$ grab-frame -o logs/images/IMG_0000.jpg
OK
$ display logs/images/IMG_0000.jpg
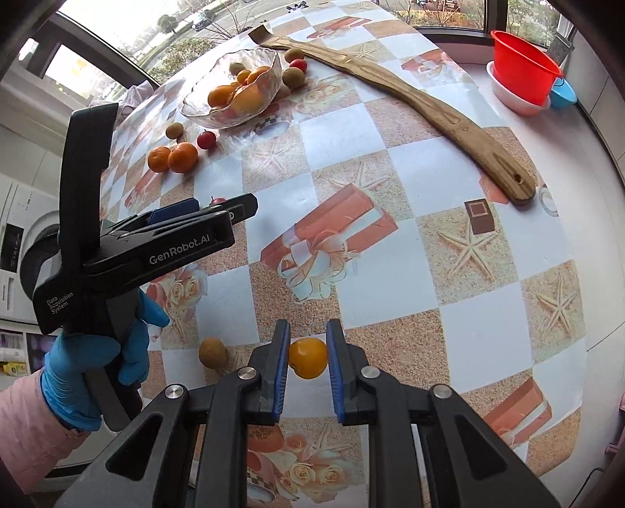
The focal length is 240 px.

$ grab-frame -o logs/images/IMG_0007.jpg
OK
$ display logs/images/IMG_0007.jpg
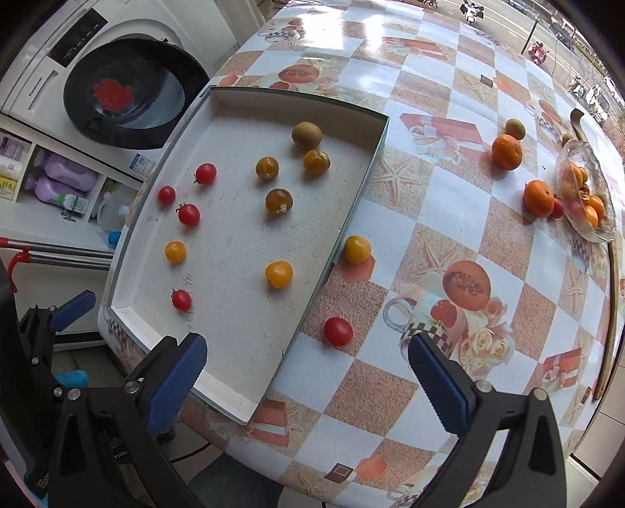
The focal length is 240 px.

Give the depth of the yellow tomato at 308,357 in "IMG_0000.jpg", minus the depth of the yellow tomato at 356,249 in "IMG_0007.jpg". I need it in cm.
-7.0 cm.
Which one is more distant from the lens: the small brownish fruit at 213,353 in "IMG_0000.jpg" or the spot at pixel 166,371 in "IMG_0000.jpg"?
The spot at pixel 166,371 in "IMG_0000.jpg".
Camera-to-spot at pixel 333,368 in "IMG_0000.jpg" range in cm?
8.4 cm.
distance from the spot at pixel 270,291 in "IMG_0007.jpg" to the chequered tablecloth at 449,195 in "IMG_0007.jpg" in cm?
18.5 cm.
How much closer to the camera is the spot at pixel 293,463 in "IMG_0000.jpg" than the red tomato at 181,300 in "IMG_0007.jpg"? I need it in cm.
5.9 cm.
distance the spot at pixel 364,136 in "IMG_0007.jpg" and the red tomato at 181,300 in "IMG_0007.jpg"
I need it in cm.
23.3 cm.
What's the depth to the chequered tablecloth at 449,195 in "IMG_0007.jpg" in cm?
18.5 cm.
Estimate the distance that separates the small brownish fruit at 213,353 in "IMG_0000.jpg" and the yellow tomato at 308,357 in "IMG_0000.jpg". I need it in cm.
10.4 cm.
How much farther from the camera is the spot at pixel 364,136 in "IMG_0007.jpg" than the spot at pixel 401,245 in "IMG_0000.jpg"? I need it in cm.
4.6 cm.
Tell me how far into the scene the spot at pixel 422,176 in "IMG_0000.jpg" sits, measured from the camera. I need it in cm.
15.6 cm.
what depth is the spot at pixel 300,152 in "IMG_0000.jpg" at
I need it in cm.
19.7 cm.
